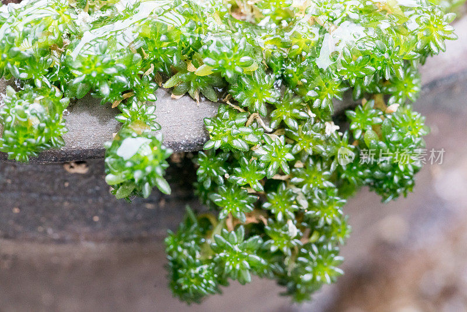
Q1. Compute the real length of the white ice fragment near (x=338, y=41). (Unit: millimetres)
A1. 19 millimetres.

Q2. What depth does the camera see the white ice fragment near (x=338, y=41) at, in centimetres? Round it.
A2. 21 centimetres.

